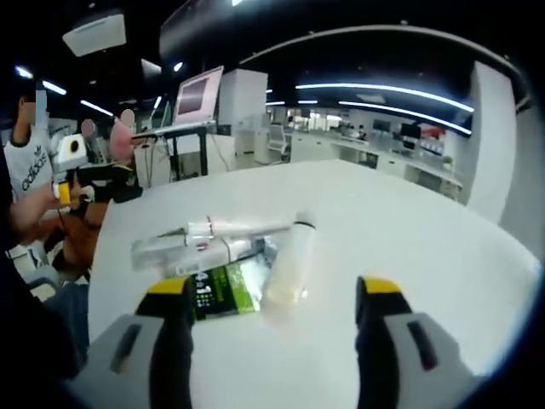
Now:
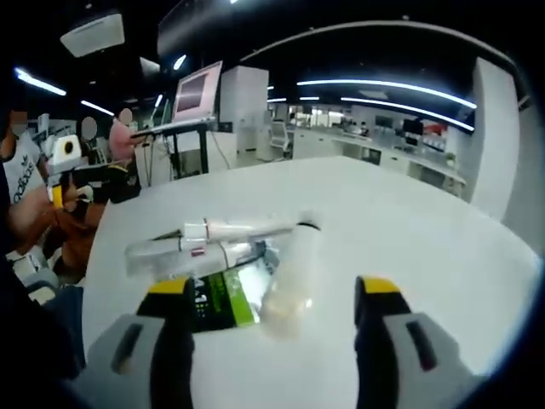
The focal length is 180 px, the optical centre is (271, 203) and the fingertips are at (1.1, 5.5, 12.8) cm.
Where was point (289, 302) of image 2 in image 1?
[286, 293]
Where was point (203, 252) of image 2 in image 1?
[206, 248]
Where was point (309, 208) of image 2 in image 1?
[305, 208]
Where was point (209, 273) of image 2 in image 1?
[212, 267]
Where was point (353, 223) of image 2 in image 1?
[348, 223]
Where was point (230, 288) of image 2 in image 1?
[232, 280]
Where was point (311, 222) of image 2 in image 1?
[307, 221]
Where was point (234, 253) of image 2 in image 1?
[236, 248]
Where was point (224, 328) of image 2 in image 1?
[227, 316]
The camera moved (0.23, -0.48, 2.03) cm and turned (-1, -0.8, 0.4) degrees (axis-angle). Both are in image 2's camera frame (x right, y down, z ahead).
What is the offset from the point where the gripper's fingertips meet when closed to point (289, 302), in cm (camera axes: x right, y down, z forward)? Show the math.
Match in image 1: (286, 293)
Lens distortion: too large to triangulate
Depth ≈ 15.1 cm
Right of the camera ≈ 1.6 cm
Down from the camera ≈ 9.4 cm
Offset = (right, down, depth) - fingertips = (1.6, 9.4, 15.1) - (1.1, 5.5, 12.8) = (0.5, 3.9, 2.3) cm
Would closing now pinch that exact spot? no
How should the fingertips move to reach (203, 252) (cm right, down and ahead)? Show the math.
Match in image 1: (206, 248)
Lens distortion: small
Without the rotation = (206, 248) rotated by (1, 0.8, -0.4) degrees = (209, 245)
Disparity in y = 245 - 252 = -7 px, too small to triangulate
Depth ≈ 18.6 cm
Right of the camera ≈ -7.7 cm
Down from the camera ≈ 5.6 cm
Offset = (right, down, depth) - fingertips = (-7.7, 5.6, 18.6) - (1.1, 5.5, 12.8) = (-8.8, 0.1, 5.8) cm
Would closing now pinch that exact spot? no
